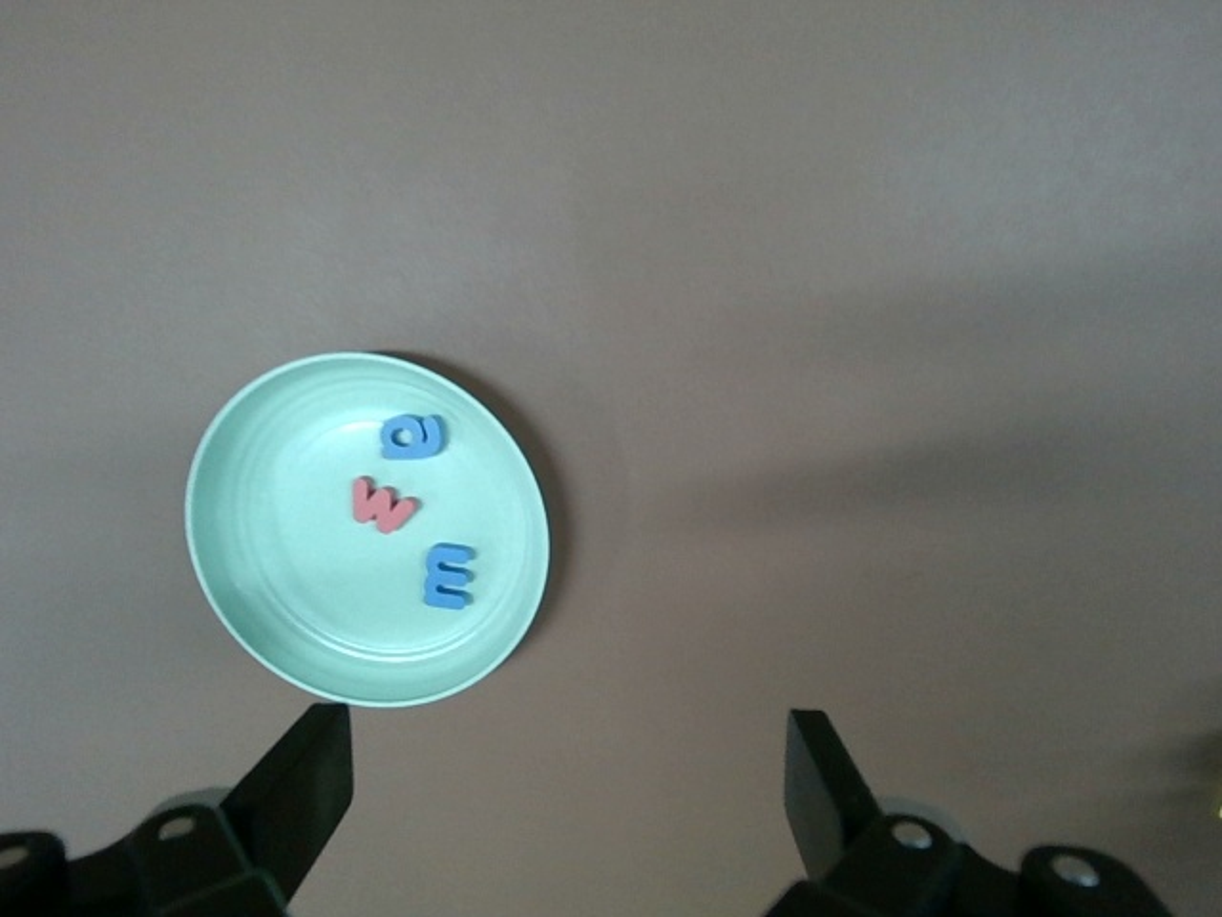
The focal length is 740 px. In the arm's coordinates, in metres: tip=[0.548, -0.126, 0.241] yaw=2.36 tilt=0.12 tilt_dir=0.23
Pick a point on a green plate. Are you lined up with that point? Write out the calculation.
Green plate: at (379, 597)
Spot straight below the gripper: (627, 492)
Error right in the picture ≈ -0.144 m
Error up in the picture ≈ -0.060 m
Picture right, in the arm's axes = (cos(yaw), sin(yaw)) = (cos(2.36), sin(2.36)) = (-0.710, 0.704)
Picture up, in the arm's axes = (-sin(yaw), cos(yaw)) = (-0.704, -0.710)
Move = error right × picture right + error up × picture up = -0.144 × (-0.710, 0.704) + (-0.060) × (-0.704, -0.710) = (0.144, -0.059) m
Goal = tip + move = (0.548, -0.126) + (0.144, -0.059) = (0.692, -0.185) m
Length of the move = √(0.144² + (-0.059)²) = 0.156 m
Lined up (within 0.02 m)? 0.156 ≥ 0.02, so no
